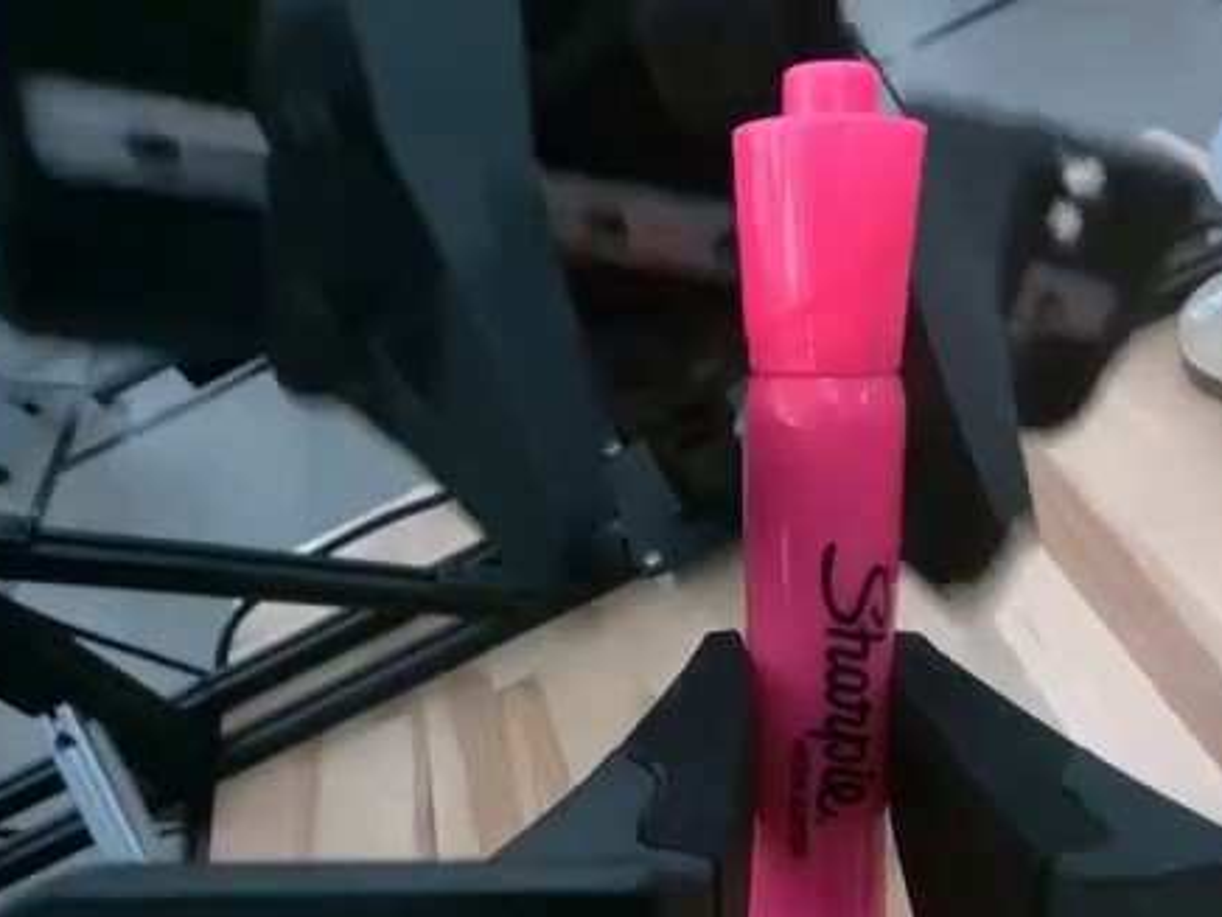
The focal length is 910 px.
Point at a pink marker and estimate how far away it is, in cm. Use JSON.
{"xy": [828, 158], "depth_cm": 8.1}
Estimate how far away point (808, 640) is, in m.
0.090
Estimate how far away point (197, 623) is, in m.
0.586
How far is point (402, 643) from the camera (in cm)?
54.5
